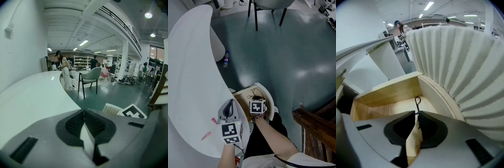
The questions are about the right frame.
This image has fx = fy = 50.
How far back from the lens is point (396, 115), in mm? 74 millimeters
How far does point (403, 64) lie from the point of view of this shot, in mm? 1463 millimeters
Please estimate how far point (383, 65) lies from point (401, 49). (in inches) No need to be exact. 36 inches
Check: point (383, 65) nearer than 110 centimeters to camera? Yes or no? yes
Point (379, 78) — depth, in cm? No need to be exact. 70 centimeters
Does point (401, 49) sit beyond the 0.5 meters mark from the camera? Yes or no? yes
